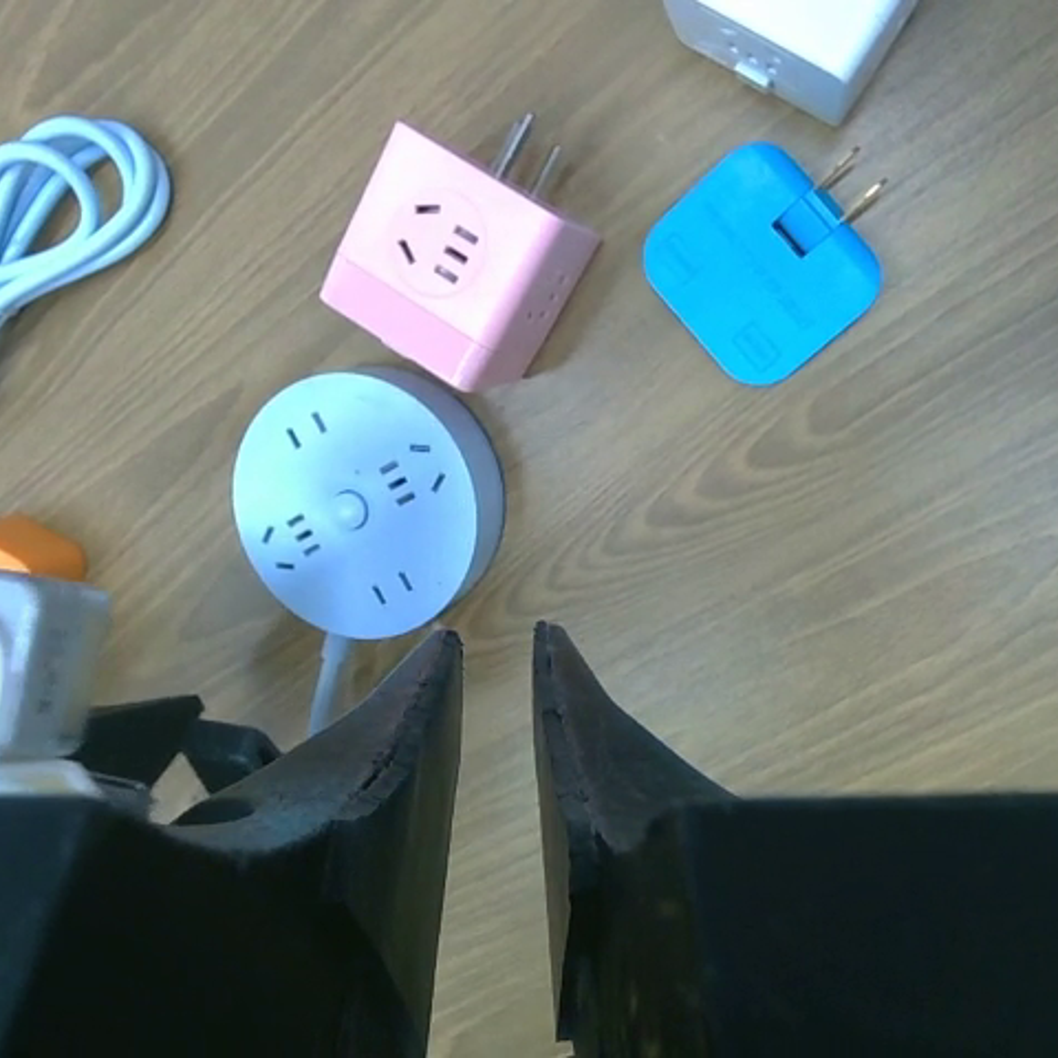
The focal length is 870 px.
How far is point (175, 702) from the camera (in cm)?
35.1
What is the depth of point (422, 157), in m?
0.252
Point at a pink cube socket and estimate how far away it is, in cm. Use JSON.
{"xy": [457, 265], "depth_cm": 25.6}
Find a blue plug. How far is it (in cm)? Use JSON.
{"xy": [754, 258], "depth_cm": 27.2}
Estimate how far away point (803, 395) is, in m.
0.293
